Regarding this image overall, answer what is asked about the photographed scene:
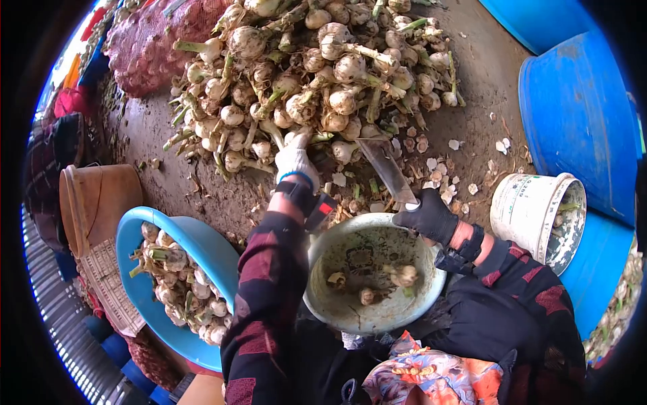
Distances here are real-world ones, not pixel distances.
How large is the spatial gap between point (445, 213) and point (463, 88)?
0.407m

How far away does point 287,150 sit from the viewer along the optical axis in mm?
361

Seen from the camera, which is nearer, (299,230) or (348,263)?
(299,230)

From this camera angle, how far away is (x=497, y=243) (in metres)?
0.244

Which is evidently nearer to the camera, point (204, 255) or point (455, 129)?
point (204, 255)

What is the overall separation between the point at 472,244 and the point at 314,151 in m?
0.334

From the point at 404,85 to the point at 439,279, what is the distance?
1.378 feet

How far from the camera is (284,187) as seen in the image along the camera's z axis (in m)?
0.322

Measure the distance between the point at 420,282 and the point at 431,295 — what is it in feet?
0.189

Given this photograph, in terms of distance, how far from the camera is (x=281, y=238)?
274 millimetres

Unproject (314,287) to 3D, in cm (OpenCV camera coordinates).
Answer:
(-5.3, 19.2, 45.8)

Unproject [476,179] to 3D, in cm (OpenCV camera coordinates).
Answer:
(38.0, -7.0, 46.7)

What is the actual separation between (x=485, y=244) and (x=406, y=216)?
13.6 cm

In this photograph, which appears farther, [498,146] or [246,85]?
[498,146]

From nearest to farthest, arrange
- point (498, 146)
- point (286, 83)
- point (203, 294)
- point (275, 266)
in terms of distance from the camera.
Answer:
point (275, 266), point (286, 83), point (203, 294), point (498, 146)

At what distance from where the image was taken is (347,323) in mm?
468

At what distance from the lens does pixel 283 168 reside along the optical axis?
0.344m

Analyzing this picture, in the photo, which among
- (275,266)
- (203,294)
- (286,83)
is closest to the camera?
(275,266)

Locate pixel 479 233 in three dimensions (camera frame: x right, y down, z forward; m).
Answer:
(0.218, 0.043, 0.259)

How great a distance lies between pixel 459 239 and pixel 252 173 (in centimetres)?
47.4

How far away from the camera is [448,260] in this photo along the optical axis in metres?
0.300

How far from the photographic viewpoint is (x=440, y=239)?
0.921ft

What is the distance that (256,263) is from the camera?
260 millimetres
